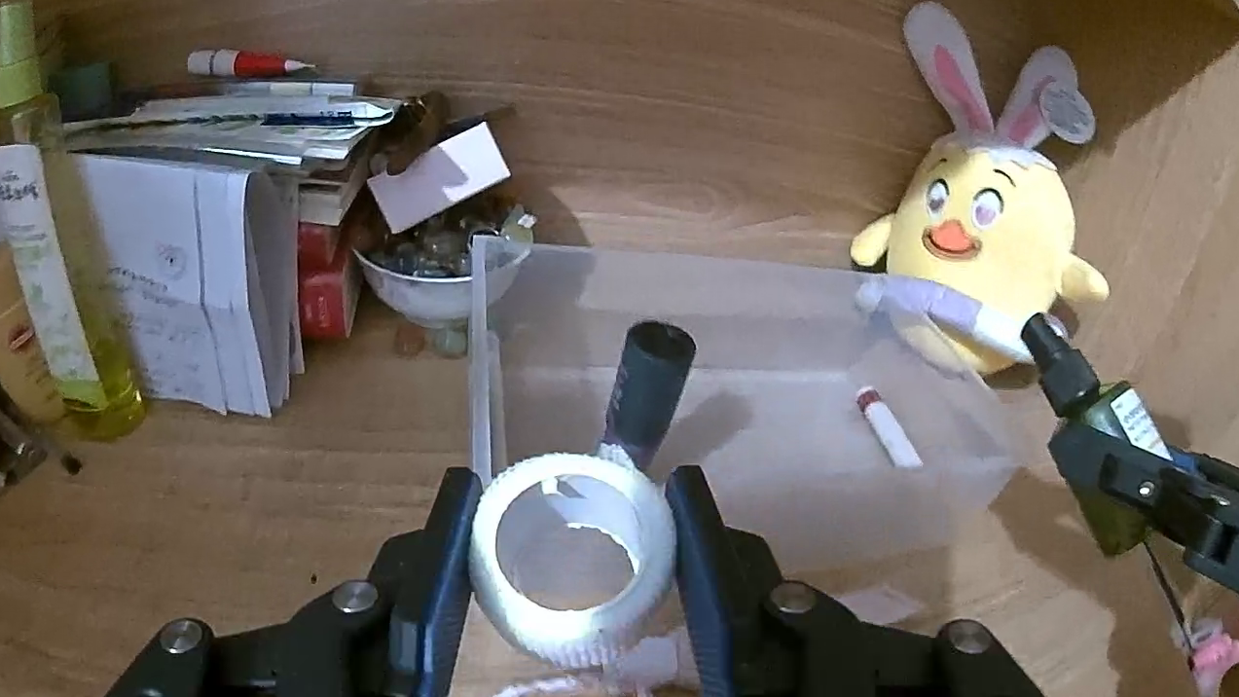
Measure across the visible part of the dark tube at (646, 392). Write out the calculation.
True size ≈ 2.5 cm
Opposite edges: (614, 382), (677, 403)
Apparent size = √((677 − 614)² + (403 − 382)²) = 66 px
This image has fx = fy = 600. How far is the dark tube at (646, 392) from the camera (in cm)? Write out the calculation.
Distance = focal length × true size / apparent size = 600 × 2.5 / 66 = 22.7 cm
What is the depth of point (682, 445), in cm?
30.7
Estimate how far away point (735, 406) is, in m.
0.339
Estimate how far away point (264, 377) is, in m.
0.257
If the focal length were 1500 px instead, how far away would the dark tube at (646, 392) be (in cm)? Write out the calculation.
Distance = focal length × true size / apparent size = 1500 × 2.5 / 66 = 56.8 cm
